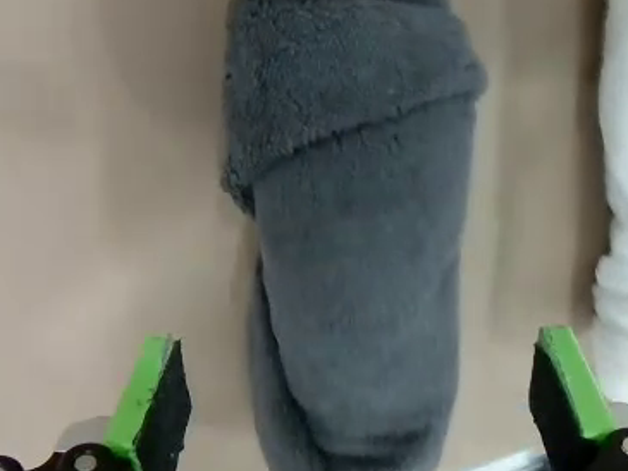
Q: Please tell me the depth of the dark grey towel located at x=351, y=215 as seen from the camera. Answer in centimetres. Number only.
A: 17.5
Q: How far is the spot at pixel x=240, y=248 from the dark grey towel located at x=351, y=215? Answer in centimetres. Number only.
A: 7.9
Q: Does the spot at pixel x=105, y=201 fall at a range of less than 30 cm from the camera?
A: yes
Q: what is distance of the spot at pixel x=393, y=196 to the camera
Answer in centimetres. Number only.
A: 17.4
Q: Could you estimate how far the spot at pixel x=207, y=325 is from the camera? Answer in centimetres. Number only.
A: 25.1
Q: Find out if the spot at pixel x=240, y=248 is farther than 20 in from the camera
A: no
